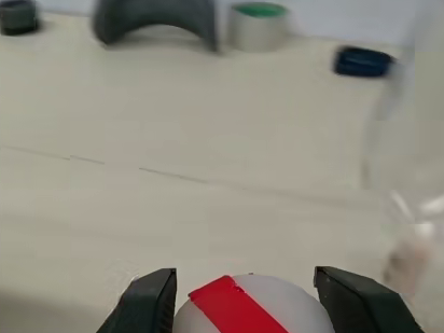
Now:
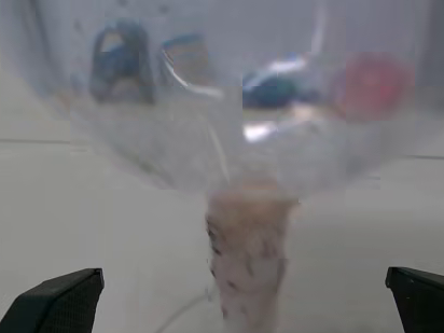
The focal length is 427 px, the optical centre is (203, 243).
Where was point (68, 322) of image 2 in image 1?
on the gripper
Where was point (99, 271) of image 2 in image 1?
on the gripper
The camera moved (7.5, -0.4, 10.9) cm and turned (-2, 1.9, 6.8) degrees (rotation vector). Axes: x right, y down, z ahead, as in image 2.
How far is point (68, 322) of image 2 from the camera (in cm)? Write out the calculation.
Same point in image 1: it moves with the camera, so can't triangulate
Estimated depth ~ 7.8 cm
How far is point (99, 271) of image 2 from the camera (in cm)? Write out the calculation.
Same point in image 1: it moves with the camera, so can't triangulate
Estimated depth ~ 9.8 cm
